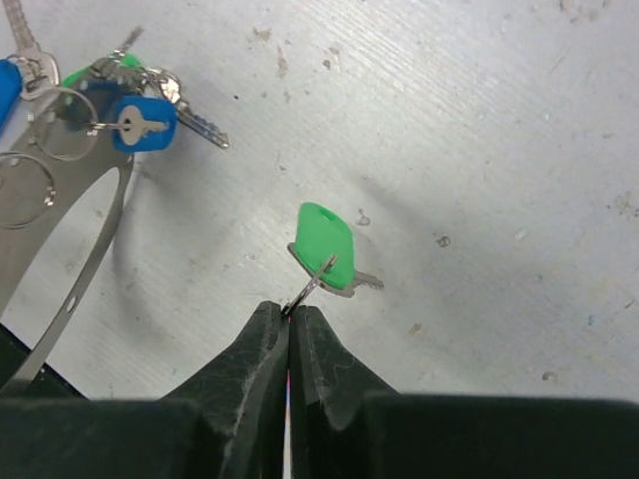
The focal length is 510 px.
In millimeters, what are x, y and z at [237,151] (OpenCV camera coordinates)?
(-39, -42, 239)

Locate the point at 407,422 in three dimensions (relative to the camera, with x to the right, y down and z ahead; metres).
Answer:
(0.006, 0.012, 0.033)

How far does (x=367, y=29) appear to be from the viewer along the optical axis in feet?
0.72

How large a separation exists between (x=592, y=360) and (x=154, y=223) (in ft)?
0.70

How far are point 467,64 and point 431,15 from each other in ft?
0.08

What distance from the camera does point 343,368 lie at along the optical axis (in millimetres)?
92

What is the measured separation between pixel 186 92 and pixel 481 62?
0.13m

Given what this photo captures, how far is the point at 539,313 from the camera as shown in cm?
22.6

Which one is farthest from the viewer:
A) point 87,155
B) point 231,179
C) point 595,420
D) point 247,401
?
point 231,179

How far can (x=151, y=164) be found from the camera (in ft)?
0.81

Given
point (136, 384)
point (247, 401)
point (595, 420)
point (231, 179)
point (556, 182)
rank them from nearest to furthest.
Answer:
1. point (595, 420)
2. point (247, 401)
3. point (556, 182)
4. point (231, 179)
5. point (136, 384)

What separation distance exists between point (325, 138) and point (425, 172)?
47mm

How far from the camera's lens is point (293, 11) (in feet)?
0.74

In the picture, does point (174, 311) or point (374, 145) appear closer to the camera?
point (374, 145)

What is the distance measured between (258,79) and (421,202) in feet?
0.31

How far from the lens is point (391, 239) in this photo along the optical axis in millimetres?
233

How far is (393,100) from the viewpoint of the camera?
0.732 feet

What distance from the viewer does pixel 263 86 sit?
0.23m

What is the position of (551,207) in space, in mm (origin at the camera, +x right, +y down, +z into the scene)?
(99, -14, 219)

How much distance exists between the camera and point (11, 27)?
248 mm

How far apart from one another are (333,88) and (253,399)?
178mm

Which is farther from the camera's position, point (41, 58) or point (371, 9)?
point (41, 58)

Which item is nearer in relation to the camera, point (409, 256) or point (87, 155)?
point (87, 155)
